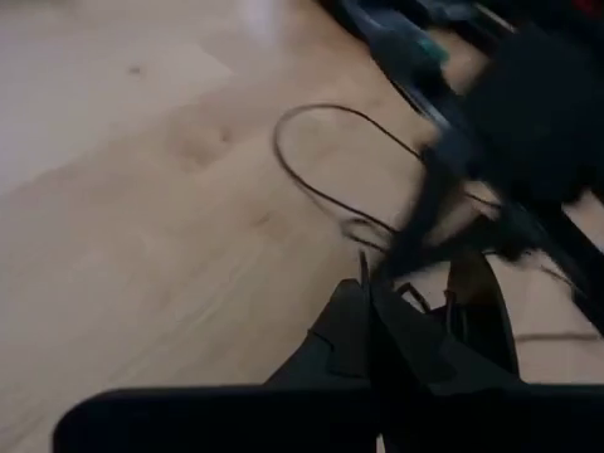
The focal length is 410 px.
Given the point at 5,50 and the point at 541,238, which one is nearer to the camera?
the point at 541,238

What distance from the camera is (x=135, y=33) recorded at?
283mm

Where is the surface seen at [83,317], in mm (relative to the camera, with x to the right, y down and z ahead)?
(-89, 37, 172)

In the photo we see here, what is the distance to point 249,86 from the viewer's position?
29.7 cm

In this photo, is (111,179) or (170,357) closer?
(170,357)

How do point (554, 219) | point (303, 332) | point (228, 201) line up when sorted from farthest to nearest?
point (228, 201) > point (303, 332) > point (554, 219)

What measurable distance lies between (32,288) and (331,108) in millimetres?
230

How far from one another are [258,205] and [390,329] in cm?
16.9

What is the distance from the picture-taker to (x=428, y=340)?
70 mm

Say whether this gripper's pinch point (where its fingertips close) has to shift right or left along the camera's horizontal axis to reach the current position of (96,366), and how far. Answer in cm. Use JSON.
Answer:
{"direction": "left", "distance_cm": 9.8}

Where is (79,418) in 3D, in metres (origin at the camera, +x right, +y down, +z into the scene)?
(-0.020, 0.017, 0.037)

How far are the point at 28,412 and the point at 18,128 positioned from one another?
0.136 m

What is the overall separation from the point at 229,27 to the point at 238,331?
0.827 feet

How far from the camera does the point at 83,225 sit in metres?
0.194

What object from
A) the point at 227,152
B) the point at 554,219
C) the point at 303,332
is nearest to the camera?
the point at 554,219

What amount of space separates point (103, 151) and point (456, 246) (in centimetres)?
18.5

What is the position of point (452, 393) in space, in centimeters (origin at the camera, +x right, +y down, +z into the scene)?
(2.0, 2.2, 5.2)

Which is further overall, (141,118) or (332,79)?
(332,79)

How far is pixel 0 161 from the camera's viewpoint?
198 mm

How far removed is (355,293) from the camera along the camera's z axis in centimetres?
9.5

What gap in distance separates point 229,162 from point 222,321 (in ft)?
0.327

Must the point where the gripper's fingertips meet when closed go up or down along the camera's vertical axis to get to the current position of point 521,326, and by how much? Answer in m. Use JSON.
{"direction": "down", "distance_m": 0.047}

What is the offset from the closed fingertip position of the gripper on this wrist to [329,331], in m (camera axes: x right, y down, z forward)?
(-0.013, -0.001, -0.033)

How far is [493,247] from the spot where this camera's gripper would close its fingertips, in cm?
9.6

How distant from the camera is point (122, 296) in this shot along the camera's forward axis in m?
0.182

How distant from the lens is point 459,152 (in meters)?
0.178

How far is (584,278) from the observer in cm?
16.3
